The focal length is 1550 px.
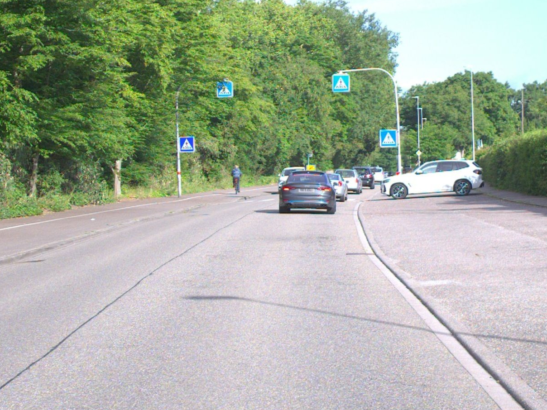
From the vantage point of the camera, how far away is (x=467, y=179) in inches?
2749

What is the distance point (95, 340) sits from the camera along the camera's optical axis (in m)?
14.1

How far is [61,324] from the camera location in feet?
52.0

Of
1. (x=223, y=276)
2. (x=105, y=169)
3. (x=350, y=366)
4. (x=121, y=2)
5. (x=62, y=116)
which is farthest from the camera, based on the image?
(x=105, y=169)

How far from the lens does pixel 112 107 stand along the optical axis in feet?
191

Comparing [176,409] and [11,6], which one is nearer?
[176,409]

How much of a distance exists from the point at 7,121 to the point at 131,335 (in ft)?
107

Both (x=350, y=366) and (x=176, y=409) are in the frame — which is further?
(x=350, y=366)

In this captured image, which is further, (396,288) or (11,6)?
(11,6)

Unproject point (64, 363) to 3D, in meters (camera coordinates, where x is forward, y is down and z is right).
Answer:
(12.54, 1.27, -1.69)

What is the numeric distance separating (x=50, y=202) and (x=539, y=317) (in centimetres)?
3954

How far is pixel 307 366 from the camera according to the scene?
474 inches

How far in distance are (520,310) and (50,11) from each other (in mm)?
31954

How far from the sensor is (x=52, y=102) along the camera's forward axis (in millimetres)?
53714

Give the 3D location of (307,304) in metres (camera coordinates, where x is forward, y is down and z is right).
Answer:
(17.10, 1.09, 0.37)

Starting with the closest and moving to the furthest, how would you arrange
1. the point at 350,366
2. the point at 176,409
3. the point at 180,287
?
the point at 176,409 < the point at 350,366 < the point at 180,287

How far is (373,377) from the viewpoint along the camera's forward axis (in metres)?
11.4

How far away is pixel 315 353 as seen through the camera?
12.7 m

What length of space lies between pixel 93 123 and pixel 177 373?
161 ft

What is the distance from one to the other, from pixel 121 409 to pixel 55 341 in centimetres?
420

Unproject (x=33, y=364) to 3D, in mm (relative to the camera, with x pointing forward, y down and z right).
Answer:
(12574, 1284, -1945)

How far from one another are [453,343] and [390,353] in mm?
994

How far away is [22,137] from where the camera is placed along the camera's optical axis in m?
52.6
